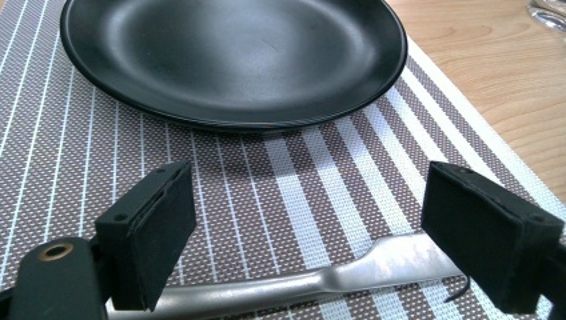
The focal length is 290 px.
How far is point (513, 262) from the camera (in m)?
0.065
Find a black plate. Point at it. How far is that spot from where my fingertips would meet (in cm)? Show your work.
Where the fingertips would meet: at (306, 178), depth: about 11.4 cm
Black plate: at (224, 64), depth: about 18.6 cm
Forward = object depth - fingertip depth = 18.6 - 11.4 = 7.2 cm
Right of the fingertips: about -4.6 cm
Down from the fingertips: about -6.9 cm
Straight-line distance = sqrt(forward^2 + right^2 + down^2) = sqrt(7.2^2 + (-4.6)^2 + (-6.9)^2) = 11.0 cm
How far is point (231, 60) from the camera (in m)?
0.189
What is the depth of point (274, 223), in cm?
13.4
